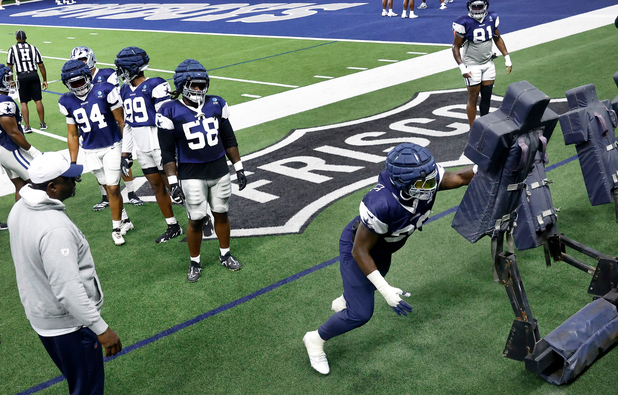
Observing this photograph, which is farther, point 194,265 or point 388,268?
point 194,265

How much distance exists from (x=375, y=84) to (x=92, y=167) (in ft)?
26.0

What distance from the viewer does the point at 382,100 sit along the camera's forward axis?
11.9 m

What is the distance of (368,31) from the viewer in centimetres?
2022

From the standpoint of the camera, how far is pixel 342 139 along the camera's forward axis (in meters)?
9.79

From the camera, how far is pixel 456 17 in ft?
67.7

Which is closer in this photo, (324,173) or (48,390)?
(48,390)

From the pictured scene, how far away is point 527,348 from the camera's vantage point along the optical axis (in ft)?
13.3

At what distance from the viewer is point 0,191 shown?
9195mm

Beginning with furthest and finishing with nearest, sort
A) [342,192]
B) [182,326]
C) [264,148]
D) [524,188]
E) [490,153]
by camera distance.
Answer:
1. [264,148]
2. [342,192]
3. [182,326]
4. [524,188]
5. [490,153]

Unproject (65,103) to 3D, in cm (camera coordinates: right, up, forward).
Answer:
(-294, 113, 670)

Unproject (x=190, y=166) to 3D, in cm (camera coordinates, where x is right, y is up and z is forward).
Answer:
(-121, 32, 569)

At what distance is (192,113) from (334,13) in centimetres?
2135

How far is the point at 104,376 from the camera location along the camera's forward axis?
467 cm

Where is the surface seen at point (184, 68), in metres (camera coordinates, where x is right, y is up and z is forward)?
(-1.22, 1.25, 5.42)

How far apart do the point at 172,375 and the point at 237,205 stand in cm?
345

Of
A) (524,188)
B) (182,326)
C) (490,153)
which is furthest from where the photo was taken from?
(182,326)

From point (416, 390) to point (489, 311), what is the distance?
126 centimetres

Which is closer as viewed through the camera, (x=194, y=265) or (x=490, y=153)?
(x=490, y=153)

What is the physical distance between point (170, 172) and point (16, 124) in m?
2.91

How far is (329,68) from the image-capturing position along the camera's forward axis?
50.5ft

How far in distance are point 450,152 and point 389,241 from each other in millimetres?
5032

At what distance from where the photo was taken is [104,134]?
687cm
